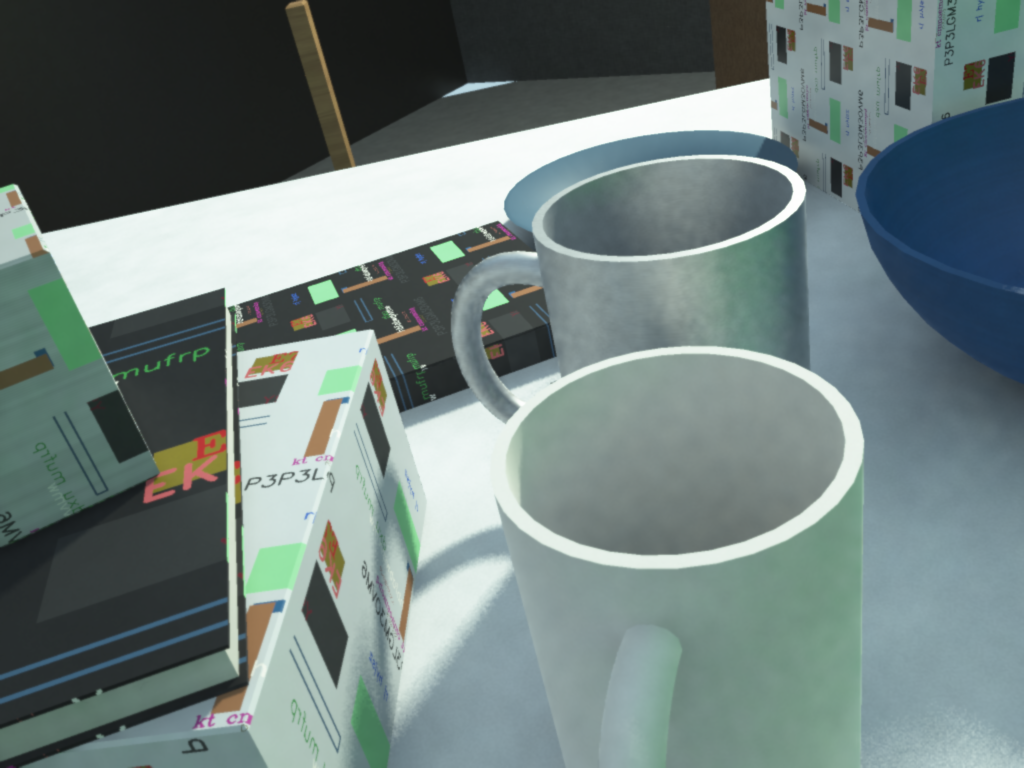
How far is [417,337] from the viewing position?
39.4 centimetres

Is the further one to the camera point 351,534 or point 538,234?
point 538,234

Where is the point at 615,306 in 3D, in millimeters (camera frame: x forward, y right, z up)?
(231, 27, 20)

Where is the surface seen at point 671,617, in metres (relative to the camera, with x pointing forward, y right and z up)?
(0.145, 0.026, -0.038)

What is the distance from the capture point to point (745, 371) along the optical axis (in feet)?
0.62

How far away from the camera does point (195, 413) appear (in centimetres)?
23.3

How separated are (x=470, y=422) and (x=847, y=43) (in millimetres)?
256

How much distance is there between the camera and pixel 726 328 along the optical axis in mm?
230

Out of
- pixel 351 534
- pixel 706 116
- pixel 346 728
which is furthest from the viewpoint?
pixel 706 116

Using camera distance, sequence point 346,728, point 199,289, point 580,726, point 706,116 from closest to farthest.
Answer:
point 580,726 → point 346,728 → point 199,289 → point 706,116

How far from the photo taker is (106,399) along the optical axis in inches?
7.76

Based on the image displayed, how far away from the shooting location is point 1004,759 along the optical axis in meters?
0.20

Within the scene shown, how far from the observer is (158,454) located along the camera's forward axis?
0.22 m

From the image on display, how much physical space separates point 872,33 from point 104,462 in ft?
1.20

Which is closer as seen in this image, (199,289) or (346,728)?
(346,728)

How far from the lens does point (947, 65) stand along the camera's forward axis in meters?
0.36

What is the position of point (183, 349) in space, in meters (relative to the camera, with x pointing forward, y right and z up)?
(0.269, -0.099, 0.010)

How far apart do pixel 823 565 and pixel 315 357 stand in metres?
0.17

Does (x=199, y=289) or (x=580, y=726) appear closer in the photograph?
(x=580, y=726)

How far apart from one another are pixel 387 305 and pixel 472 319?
15.3 centimetres

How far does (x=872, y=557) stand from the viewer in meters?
0.26

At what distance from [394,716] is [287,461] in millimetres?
76

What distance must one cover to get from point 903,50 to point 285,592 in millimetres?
342
